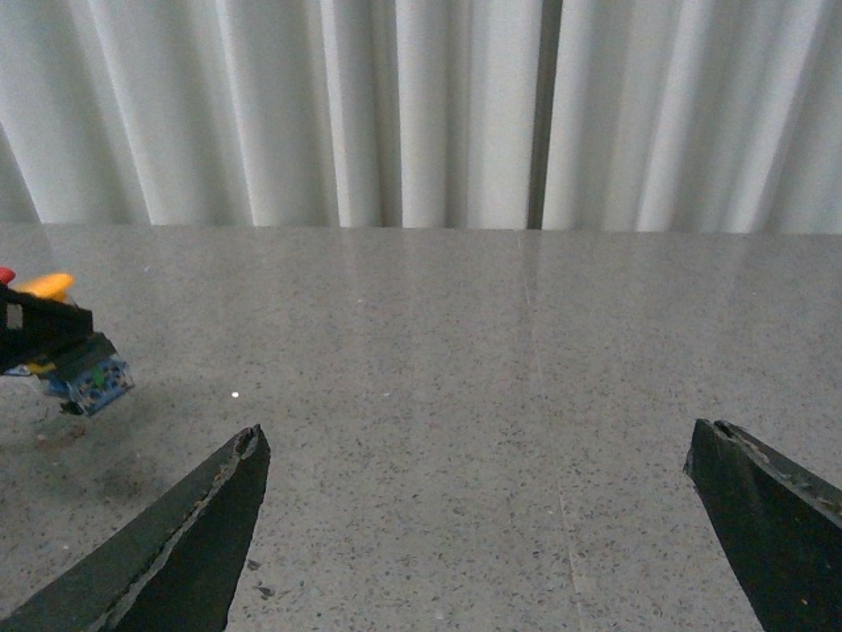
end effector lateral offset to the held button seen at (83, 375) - Left by 8 in.
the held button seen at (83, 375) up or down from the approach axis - Down.
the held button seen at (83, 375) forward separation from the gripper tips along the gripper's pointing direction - 6 in.
